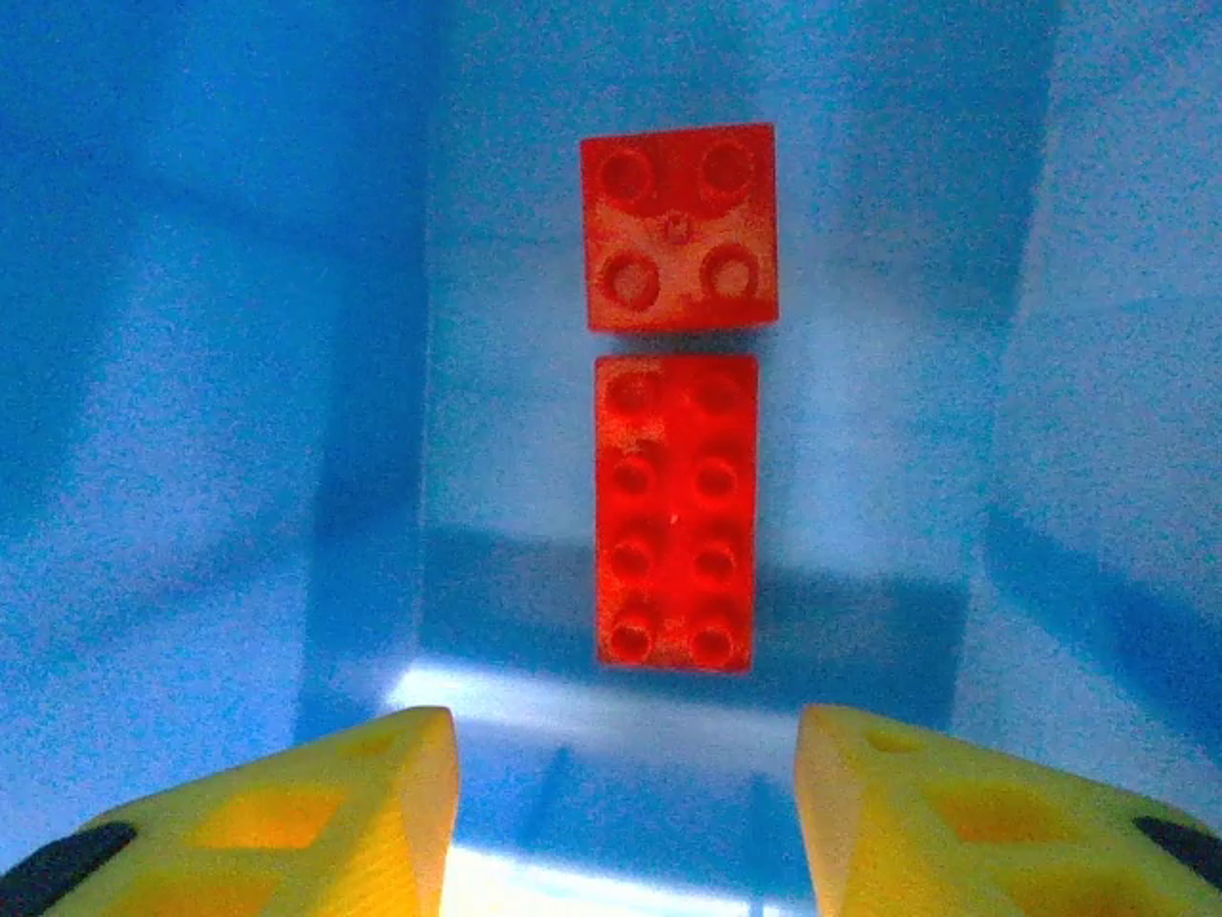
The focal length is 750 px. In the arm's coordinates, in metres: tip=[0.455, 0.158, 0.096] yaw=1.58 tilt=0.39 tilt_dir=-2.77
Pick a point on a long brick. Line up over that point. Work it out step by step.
Long brick: pixel (678, 511)
Spot straight below the gripper: (664, 611)
Offset right in the picture ≈ 0.003 m
Offset up in the picture ≈ 0.020 m
Picture right, in the arm's axes = (cos(yaw), sin(yaw)) = (cos(1.58), sin(1.58)) = (-0.009, 1.000)
Picture up, in the arm's axes = (-sin(yaw), cos(yaw)) = (-1.000, -0.009)
Move = offset right * picture right + offset up * picture up = 0.003 * (-0.009, 1.000) + 0.020 * (-1.000, -0.009) = (-0.020, 0.003) m
Target = tip + move = (0.455, 0.158) + (-0.020, 0.003) = (0.435, 0.161) m
Distance to move = sqrt((-0.020)^2 + 0.003^2) = 0.02022 m
Already lined up (within 0.02 m)? 0.02022 >= 0.02, so no
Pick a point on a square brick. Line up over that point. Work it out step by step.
Square brick: pixel (682, 228)
Spot straight below the gripper: (664, 611)
Offset right in the picture ≈ 0.006 m
Offset up in the picture ≈ 0.070 m
Picture right, in the arm's axes = (cos(yaw), sin(yaw)) = (cos(1.58), sin(1.58)) = (-0.009, 1.000)
Picture up, in the arm's axes = (-sin(yaw), cos(yaw)) = (-1.000, -0.009)
Move = offset right * picture right + offset up * picture up = 0.006 * (-0.009, 1.000) + 0.070 * (-1.000, -0.009) = (-0.070, 0.005) m
Target = tip + move = (0.455, 0.158) + (-0.070, 0.005) = (0.385, 0.163) m
Distance to move = sqrt((-0.070)^2 + 0.005^2) = 0.070 m
Already lined up (within 0.02 m)? 0.070 >= 0.02, so no
